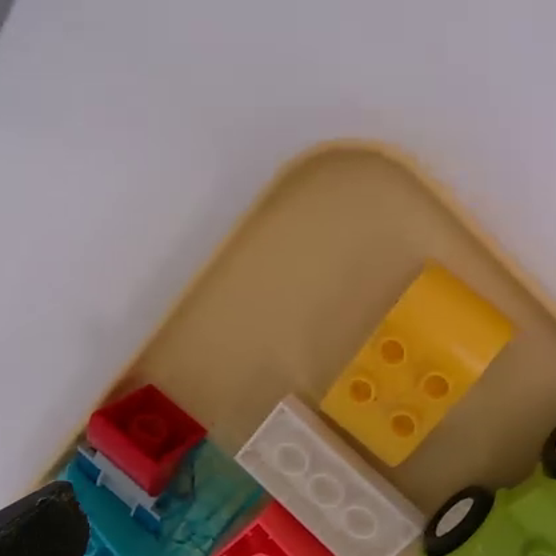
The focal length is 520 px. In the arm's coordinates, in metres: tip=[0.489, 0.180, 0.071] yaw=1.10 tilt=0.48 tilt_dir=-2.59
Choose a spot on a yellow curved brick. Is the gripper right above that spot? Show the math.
Yellow curved brick: pixel (419, 363)
Going straight down, the gripper lands at: (421, 399)
Gap right in the image ≈ -0.001 m
Gap up in the image ≈ 0.011 m
Image right, in the arm's axes = (cos(yaw), sin(yaw)) = (cos(1.10), sin(1.10)) = (0.454, 0.891)
Image up, in the arm's axes = (-sin(yaw), cos(yaw)) = (-0.891, 0.454)
Move = gap right × image right + gap up × image up = -0.001 × (0.454, 0.891) + 0.011 × (-0.891, 0.454) = (-0.010, 0.004) m
Target = tip + move = (0.489, 0.180) + (-0.010, 0.004) = (0.479, 0.184) m
Distance to move = √((-0.010)² + 0.004²) = 0.011 m
Lined up (within 0.02 m)? 0.011 < 0.02, so yes
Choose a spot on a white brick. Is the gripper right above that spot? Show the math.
White brick: pixel (330, 486)
Going straight down, the gripper lands at: (421, 399)
Gap right in the image ≈ -0.032 m
Gap up in the image ≈ -0.039 m
Image right, in the arm's axes = (cos(yaw), sin(yaw)) = (cos(1.10), sin(1.10)) = (0.454, 0.891)
Image up, in the arm's axes = (-sin(yaw), cos(yaw)) = (-0.891, 0.454)
Move = gap right × image right + gap up × image up = -0.032 × (0.454, 0.891) + (-0.039) × (-0.891, 0.454) = (0.020, -0.046) m
Target = tip + move = (0.489, 0.180) + (0.020, -0.046) = (0.509, 0.134) m
Distance to move = √(0.020² + (-0.046)²) = 0.050 m
Lined up (within 0.02 m)? 0.050 ≥ 0.02, so no
